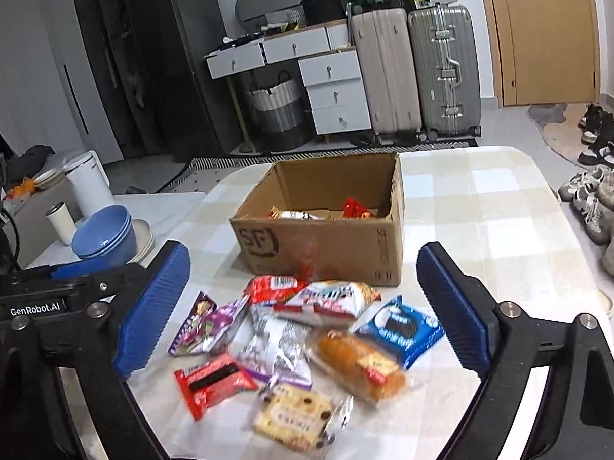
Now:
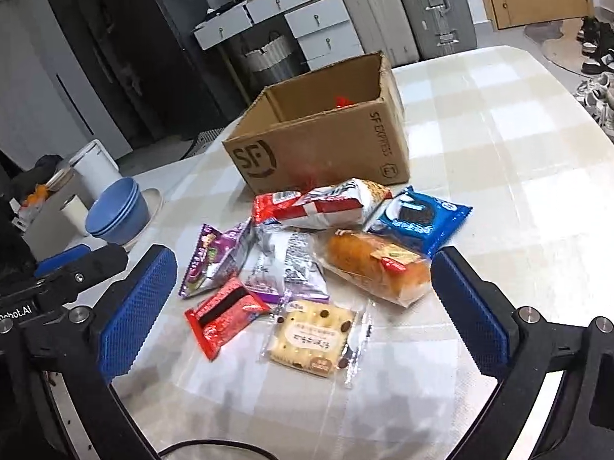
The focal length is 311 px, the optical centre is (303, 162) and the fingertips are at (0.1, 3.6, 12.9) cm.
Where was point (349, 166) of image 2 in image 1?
[347, 266]
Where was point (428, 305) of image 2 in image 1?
[397, 405]
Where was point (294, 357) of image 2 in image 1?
[277, 433]
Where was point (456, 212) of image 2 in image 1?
[436, 329]
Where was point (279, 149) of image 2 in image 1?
[283, 237]
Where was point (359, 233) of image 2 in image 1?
[348, 335]
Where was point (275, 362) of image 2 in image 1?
[258, 434]
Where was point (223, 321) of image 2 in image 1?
[213, 391]
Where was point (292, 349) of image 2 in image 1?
[276, 426]
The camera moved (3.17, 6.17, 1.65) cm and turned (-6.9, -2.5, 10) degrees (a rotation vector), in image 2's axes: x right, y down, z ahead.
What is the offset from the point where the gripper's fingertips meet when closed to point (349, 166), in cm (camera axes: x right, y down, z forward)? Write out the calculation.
Match in image 1: (347, 266)
Lens distortion: too large to triangulate
Depth by eye ≈ 33.0 cm
Right of the camera = (x − centre x) × depth / focal length = (349 − 303) × 33.0 / 311 = 4.9 cm
Down from the camera = (y − centre y) × depth / focal length = (166 − 162) × 33.0 / 311 = 0.4 cm
Offset = (right, down, depth) − fingertips = (4.9, 0.4, 33.0) − (0.1, 3.6, 12.9) = (4.8, -3.2, 20.1) cm
Is that point where the fingertips would close? no
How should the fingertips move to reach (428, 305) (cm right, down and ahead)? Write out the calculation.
Match in image 1: (397, 405)
Lens distortion: too large to triangulate
Depth by eye ≈ 20.6 cm
Right of the camera ≈ 9.5 cm
Down from the camera ≈ 10.9 cm
Offset = (right, down, depth) − fingertips = (9.5, 10.9, 20.6) − (0.1, 3.6, 12.9) = (9.4, 7.3, 7.7) cm
Is that point where the fingertips would close? no
